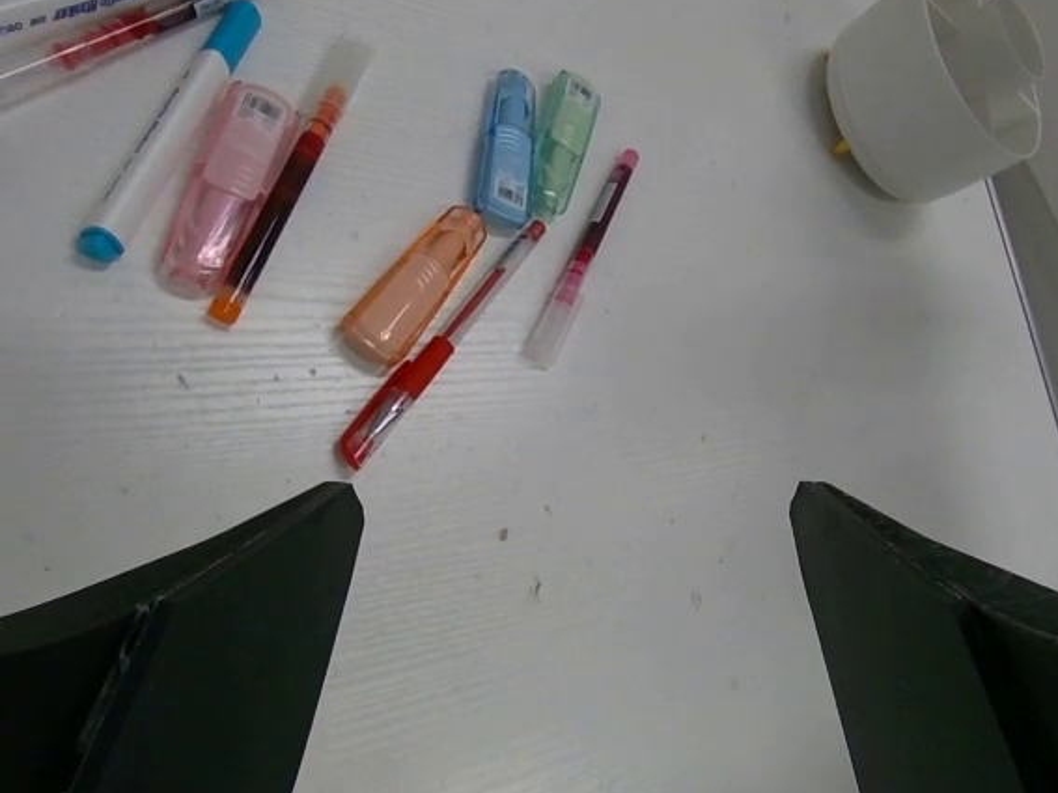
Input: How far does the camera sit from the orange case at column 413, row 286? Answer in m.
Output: 0.290 m, roughly.
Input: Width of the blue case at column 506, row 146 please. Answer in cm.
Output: About 2.5 cm, judging by the image.
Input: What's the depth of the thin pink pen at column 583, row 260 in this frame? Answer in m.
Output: Estimated at 0.353 m.
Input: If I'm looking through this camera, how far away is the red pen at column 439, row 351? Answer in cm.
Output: The red pen at column 439, row 351 sits about 29.5 cm away.
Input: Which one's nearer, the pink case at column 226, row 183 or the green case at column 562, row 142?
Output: The pink case is nearer.
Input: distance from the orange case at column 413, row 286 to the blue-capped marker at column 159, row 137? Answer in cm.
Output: Straight line: 9.9 cm.
